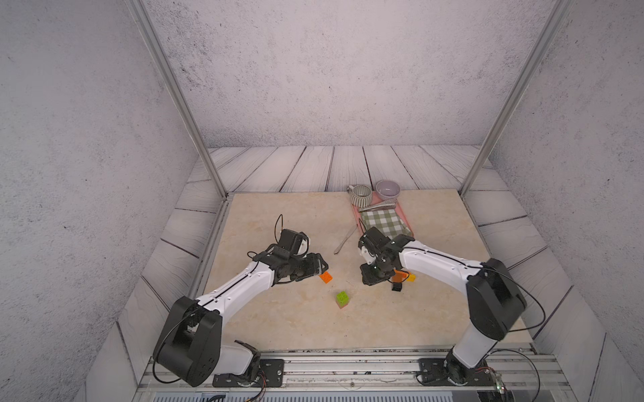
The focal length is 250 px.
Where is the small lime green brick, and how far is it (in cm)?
(342, 298), 84.5 cm
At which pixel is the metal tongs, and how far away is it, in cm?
(384, 205), 113.0 cm
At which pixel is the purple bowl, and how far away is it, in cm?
(386, 190), 120.5 cm
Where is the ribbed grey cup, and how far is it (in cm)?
(361, 195), 112.9 cm
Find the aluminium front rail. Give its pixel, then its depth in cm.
(525, 371), 76.2 cm
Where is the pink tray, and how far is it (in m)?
(376, 201), 1.186 m
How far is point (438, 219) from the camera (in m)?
1.130
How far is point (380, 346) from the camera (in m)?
0.800
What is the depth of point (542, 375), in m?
0.739
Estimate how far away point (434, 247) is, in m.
1.039
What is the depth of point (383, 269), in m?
0.735
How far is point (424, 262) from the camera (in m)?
0.573
